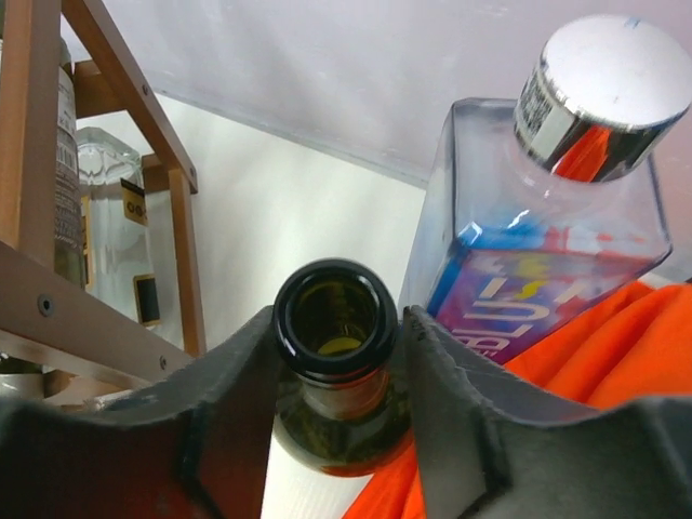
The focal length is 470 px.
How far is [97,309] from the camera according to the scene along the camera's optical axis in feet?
0.668

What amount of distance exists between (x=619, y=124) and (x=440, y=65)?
0.273 meters

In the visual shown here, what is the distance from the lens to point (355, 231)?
1.428 ft

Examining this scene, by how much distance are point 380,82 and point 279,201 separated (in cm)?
14.4

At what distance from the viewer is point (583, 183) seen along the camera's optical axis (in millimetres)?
117

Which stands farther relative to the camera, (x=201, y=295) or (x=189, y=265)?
(x=201, y=295)

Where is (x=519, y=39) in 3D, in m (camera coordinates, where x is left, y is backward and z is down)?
(-0.112, -0.300, -0.142)

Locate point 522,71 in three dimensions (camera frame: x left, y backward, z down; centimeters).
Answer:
(-12.1, -31.9, -12.8)

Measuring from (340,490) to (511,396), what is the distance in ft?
1.027

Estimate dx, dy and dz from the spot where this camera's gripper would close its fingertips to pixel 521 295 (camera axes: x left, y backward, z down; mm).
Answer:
(-60, -7, -5)

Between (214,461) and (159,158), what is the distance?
0.372 meters

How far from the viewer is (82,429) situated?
1.66 inches

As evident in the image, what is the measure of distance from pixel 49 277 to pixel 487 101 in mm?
164

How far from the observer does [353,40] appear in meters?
0.359

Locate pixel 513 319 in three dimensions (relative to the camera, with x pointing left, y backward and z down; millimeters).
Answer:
(-65, -182, 23)

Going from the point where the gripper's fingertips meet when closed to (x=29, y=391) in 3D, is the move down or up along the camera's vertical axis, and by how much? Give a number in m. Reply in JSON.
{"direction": "down", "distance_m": 0.050}

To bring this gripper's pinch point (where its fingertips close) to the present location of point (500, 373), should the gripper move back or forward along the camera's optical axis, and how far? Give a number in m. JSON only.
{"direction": "back", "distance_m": 0.060}

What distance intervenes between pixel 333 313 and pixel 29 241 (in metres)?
0.121

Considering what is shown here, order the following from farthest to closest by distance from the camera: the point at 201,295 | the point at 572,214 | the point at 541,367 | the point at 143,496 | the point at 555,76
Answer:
the point at 201,295 → the point at 541,367 → the point at 572,214 → the point at 555,76 → the point at 143,496

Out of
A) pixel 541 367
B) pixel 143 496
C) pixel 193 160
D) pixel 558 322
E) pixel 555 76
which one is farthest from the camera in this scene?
pixel 193 160

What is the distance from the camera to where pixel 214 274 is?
1.383 ft

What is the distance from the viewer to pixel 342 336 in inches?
5.17

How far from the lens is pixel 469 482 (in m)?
0.070

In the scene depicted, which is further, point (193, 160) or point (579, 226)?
point (193, 160)

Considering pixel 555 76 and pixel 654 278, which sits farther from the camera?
pixel 654 278

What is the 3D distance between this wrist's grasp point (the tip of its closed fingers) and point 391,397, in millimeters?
44

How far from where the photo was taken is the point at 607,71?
10.2cm
